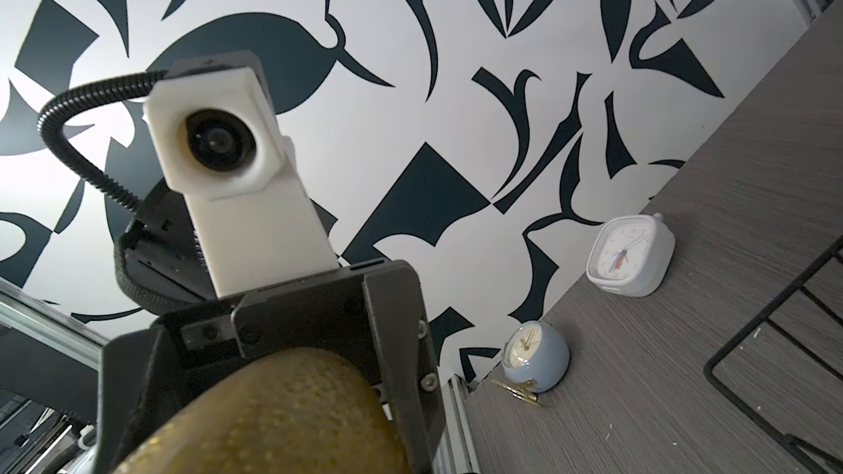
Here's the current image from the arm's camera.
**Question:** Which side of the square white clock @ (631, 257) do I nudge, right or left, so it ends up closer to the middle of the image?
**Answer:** right

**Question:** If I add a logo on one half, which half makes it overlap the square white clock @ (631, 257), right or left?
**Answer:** right

